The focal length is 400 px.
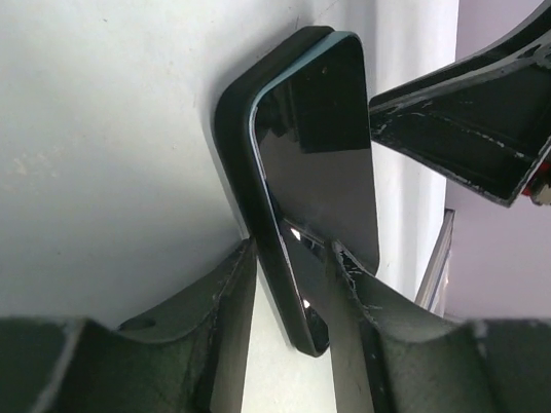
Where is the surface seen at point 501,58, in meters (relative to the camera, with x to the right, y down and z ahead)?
(0.113, -0.075, 0.194)

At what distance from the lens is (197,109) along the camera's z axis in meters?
0.12

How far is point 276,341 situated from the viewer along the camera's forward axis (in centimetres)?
19.0

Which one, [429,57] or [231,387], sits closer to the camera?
[231,387]

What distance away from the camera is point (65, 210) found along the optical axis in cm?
8.9

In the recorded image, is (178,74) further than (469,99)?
No

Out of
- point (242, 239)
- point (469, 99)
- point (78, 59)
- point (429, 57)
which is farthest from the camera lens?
point (429, 57)

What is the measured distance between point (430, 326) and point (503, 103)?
0.14 m

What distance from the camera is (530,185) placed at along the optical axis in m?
0.17

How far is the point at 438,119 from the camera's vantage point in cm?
18.4

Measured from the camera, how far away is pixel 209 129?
0.407 feet

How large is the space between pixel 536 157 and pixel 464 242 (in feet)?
2.00

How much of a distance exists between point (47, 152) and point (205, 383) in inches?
2.23

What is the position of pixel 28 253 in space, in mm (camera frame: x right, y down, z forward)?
(-51, 10, 84)

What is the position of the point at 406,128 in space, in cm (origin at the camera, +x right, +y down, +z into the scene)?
(6.4, -3.8, 19.1)

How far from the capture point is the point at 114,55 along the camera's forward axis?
0.303ft

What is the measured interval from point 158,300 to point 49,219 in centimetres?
4.3

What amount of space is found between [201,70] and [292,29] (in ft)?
0.18

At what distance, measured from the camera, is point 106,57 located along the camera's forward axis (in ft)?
0.30

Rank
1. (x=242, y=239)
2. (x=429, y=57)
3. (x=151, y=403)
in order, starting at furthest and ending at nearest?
1. (x=429, y=57)
2. (x=242, y=239)
3. (x=151, y=403)

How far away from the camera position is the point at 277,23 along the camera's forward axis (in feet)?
0.47

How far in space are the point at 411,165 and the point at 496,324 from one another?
350 mm

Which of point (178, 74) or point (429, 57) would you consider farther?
point (429, 57)
